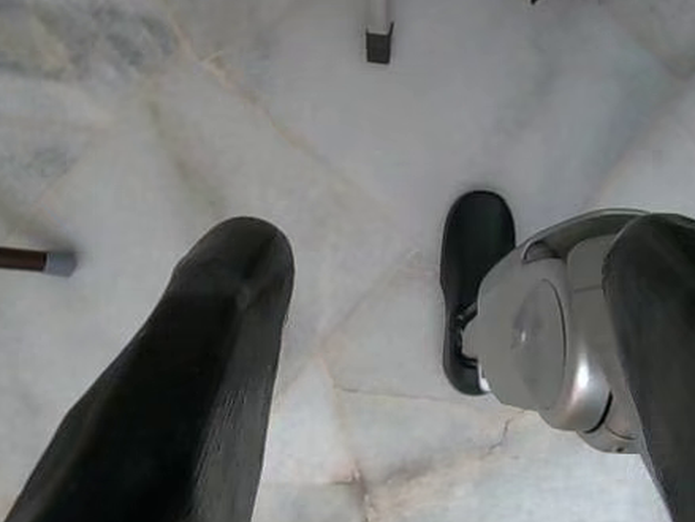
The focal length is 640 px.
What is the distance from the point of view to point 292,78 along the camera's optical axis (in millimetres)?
621

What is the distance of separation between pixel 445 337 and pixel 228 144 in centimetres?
28.8

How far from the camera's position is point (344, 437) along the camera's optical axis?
0.650 m

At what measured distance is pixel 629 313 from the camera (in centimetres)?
9.1

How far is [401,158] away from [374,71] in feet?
0.294

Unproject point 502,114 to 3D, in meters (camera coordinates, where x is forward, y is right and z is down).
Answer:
(0.604, 0.154, -0.144)

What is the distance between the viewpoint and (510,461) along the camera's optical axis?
0.633m

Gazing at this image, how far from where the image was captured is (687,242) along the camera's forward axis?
8.7 cm

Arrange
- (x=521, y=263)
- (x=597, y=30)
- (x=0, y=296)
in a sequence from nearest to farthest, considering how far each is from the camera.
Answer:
(x=521, y=263) → (x=597, y=30) → (x=0, y=296)

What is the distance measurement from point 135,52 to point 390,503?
0.522 metres

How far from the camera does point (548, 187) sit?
608mm

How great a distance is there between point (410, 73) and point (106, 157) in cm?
31.8

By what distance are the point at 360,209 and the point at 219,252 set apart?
0.543 m

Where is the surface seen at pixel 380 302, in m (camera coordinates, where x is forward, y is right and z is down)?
(0.635, 0.035, 0.041)

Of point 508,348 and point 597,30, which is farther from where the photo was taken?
point 597,30

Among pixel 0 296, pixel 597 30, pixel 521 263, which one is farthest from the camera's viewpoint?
pixel 0 296

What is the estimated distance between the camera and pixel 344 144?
24.53 inches

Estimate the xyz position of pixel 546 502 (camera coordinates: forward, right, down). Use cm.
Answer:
(63.2, 20.2, 24.4)

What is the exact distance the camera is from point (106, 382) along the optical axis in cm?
6.9

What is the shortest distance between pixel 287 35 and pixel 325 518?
0.489m

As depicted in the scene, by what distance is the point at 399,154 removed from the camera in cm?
61.8

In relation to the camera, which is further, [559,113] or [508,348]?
[559,113]
